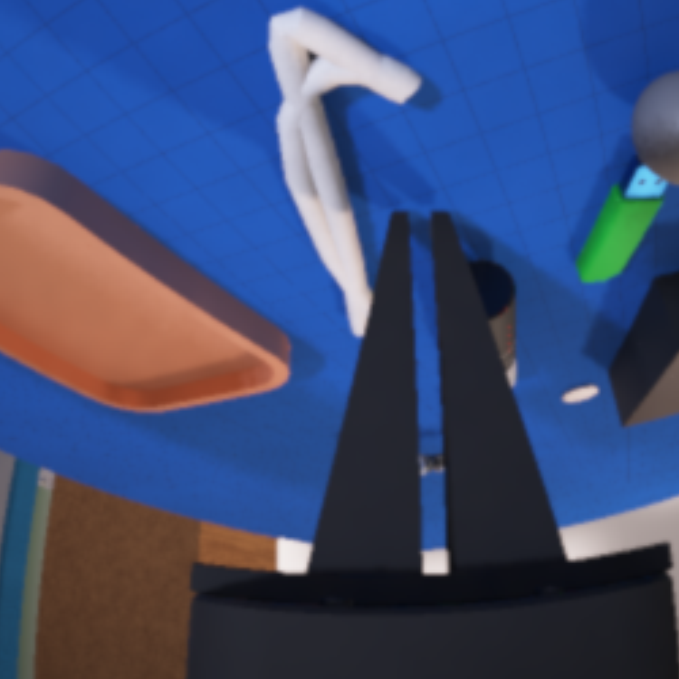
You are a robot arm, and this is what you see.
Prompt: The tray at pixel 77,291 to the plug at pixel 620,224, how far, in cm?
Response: About 16.8 centimeters

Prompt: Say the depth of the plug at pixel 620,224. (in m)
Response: About 0.137 meters

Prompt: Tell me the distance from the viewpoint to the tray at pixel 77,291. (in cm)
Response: About 17.4 centimeters

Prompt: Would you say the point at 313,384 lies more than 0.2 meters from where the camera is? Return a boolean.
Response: True

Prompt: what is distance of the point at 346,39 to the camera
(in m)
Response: About 0.090 meters

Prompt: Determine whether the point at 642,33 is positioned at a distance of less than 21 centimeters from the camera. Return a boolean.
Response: True

